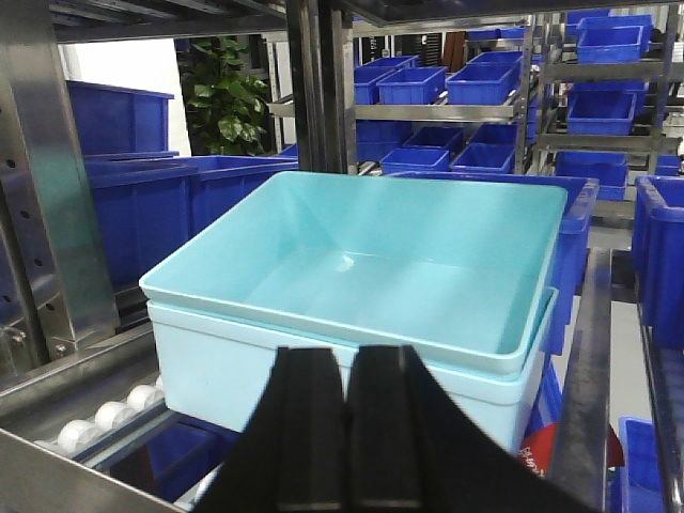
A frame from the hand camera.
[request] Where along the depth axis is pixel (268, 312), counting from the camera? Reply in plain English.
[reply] I'd say 381 mm.
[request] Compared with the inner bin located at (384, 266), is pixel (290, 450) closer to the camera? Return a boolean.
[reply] True
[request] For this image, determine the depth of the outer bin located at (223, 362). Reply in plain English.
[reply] Looks like 410 mm.
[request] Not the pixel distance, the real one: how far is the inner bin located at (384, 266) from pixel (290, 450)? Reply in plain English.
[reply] ~485 mm
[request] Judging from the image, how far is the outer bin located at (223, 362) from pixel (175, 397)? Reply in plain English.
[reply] Straight line: 73 mm.
